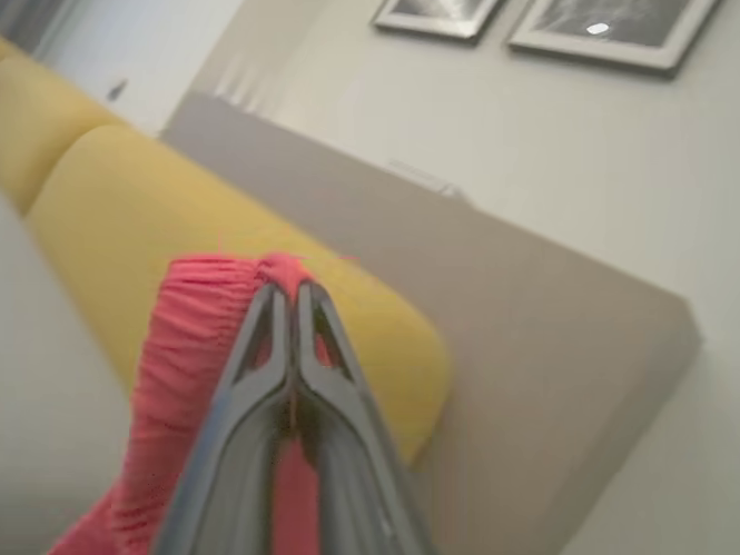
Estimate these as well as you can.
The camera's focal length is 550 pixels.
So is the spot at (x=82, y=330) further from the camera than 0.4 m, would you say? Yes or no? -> yes
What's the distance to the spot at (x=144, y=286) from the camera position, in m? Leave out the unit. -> 0.909
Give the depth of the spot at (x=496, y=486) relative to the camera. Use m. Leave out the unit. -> 0.828
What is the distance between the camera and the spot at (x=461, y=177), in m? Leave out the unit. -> 1.369
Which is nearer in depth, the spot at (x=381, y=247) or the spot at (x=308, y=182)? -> spot at (x=381, y=247)
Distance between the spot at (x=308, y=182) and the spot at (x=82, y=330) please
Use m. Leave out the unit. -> 0.615
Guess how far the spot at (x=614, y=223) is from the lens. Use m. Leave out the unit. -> 1.152
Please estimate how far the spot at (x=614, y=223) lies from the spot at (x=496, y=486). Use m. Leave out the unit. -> 0.603
